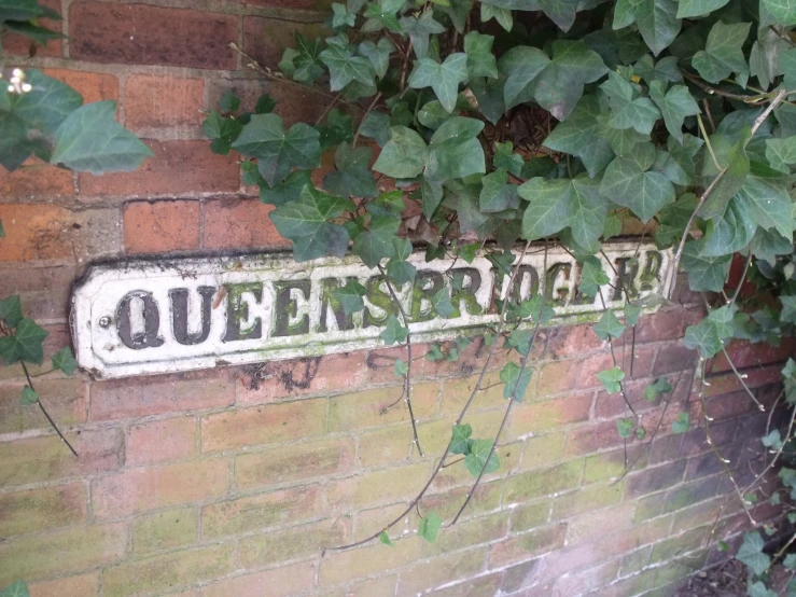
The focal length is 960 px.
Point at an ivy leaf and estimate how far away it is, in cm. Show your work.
Location: (97, 141)
Edges: (55, 133), (153, 154)
Size in the image = sqrt((153 - 55)^2 + (154 - 133)^2) = 100 px
Actual size ≈ 9.7 cm
Distance = focal length * actual size / size in the image = 960 * 9.7 / 100 = 93.1 cm
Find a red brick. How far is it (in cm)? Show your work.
Location: (168, 172)
Edges: (78, 185), (237, 164)
Size in the image = sqrt((237 - 78)^2 + (185 - 164)^2) = 160 px
Actual size ≈ 21.1 cm
Distance = focal length * actual size / size in the image = 960 * 21.1 / 160 = 126.6 cm
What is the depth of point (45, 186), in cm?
120.0
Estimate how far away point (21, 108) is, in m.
0.961
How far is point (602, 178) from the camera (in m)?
1.260
